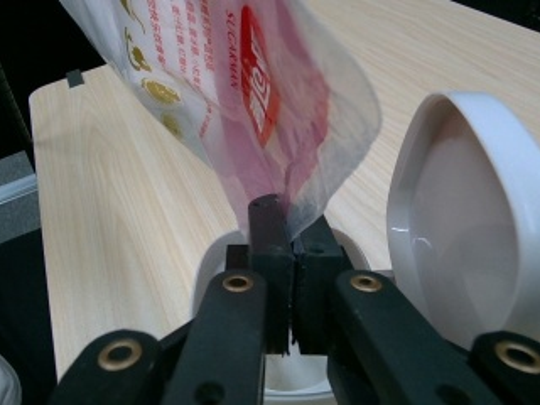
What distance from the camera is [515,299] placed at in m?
0.077

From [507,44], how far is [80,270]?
1.697 ft

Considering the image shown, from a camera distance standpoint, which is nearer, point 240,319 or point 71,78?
point 240,319

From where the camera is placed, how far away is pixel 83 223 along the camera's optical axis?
31.8 centimetres

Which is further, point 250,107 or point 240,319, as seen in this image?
point 250,107

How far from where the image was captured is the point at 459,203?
11.4cm

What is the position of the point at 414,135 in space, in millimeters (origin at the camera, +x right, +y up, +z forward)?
(50, 23, 131)

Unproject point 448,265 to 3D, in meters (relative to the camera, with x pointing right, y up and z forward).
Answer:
(0.057, -0.020, 0.120)

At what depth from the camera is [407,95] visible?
15.60 inches

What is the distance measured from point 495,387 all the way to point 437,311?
0.178 feet

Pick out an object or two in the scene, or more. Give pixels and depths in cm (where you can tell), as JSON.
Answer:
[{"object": "lid", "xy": [475, 210], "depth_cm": 10.6}, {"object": "bag", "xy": [247, 76]}]

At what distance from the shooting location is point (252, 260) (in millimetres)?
81

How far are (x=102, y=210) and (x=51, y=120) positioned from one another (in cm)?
18.9

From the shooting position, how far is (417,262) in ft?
0.455

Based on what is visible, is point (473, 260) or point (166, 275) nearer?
point (473, 260)

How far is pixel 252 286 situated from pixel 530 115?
0.391 m

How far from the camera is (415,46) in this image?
45.8cm

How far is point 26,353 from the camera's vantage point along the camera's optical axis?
33.2cm
